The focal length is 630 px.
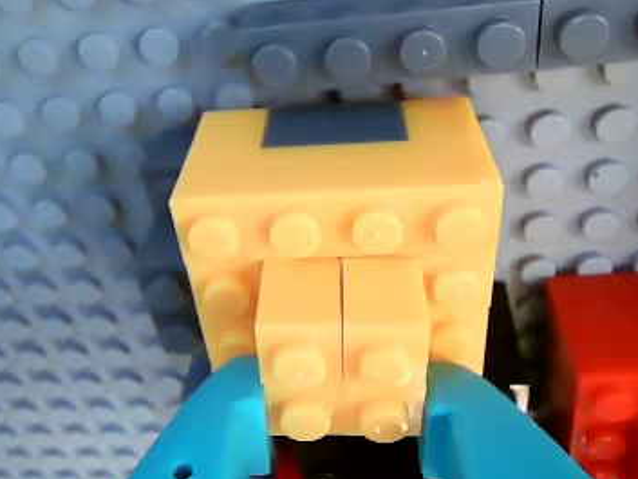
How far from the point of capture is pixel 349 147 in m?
0.06

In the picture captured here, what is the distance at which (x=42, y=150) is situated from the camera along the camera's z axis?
0.274 ft

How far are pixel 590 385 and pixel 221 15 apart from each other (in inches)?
2.41

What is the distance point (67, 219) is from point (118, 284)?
0.044 ft

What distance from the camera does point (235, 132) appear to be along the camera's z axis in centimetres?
6.9

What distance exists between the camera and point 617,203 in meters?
0.08

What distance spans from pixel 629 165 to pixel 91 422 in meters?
0.10

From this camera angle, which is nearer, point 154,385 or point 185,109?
point 185,109

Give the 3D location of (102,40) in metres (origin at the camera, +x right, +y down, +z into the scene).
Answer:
(-0.025, -0.023, 0.073)

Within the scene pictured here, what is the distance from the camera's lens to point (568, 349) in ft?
0.26

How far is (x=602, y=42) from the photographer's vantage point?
0.195ft

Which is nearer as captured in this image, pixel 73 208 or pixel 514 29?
pixel 514 29

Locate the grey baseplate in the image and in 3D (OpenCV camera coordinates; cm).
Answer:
(0, 49), at (-3.8, -2.3, 7.5)

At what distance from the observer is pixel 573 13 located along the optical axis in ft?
0.20

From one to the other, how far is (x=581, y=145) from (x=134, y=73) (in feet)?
0.18

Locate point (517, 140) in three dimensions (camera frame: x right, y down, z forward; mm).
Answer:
(24, -12, 77)

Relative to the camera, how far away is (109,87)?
0.08 metres

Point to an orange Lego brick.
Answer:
(333, 248)
